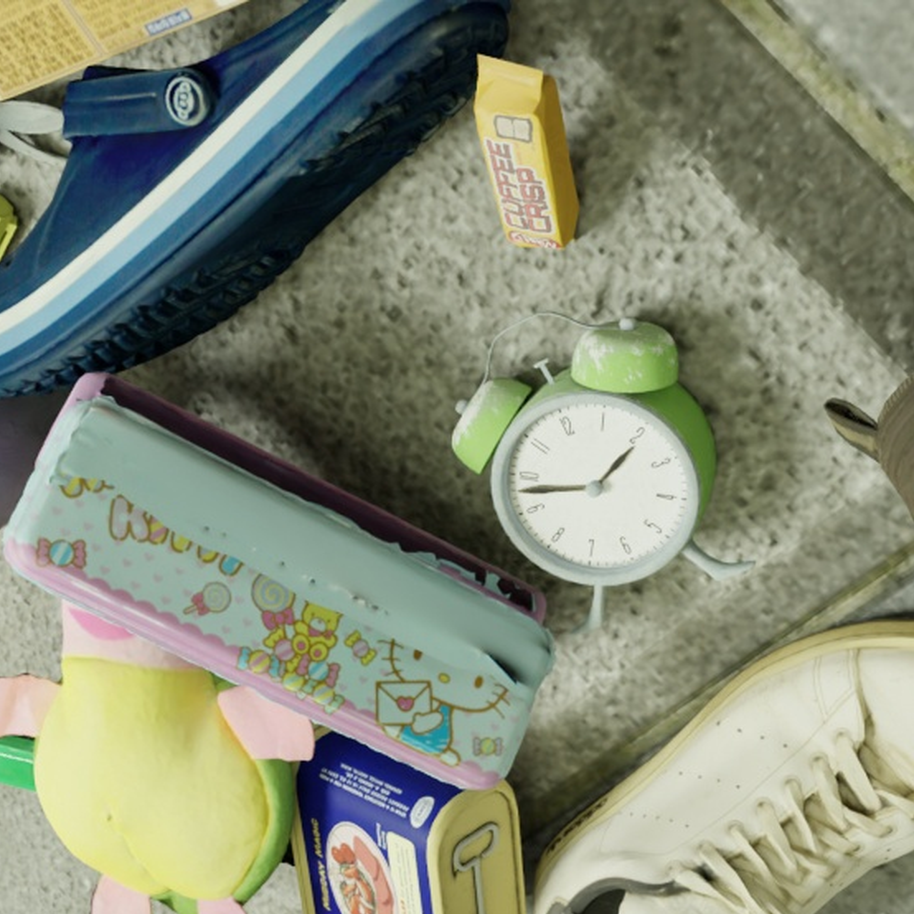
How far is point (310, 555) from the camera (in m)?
0.545
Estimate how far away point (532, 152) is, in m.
0.517
